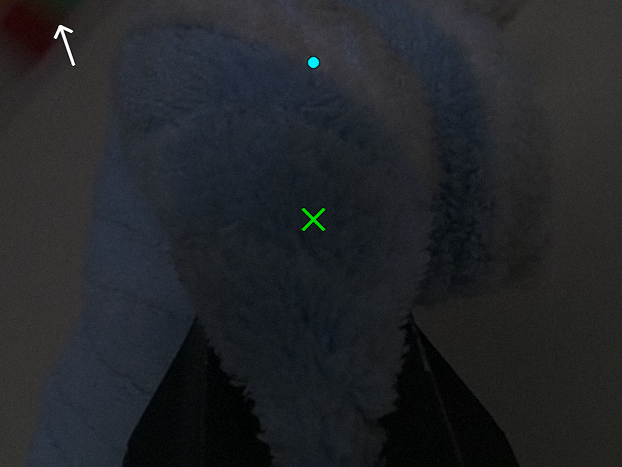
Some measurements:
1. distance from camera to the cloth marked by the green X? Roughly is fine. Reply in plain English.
The distance between the lens and the cloth marked by the green X is 62 millimeters.
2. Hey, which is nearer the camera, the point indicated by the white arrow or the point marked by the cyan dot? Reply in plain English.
Depth-wise, of the point indicated by the white arrow and the point marked by the cyan dot, the nearer is the point marked by the cyan dot.
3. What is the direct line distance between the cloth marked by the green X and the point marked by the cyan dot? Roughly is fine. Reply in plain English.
The cloth marked by the green X and the point marked by the cyan dot are 16 millimeters apart.
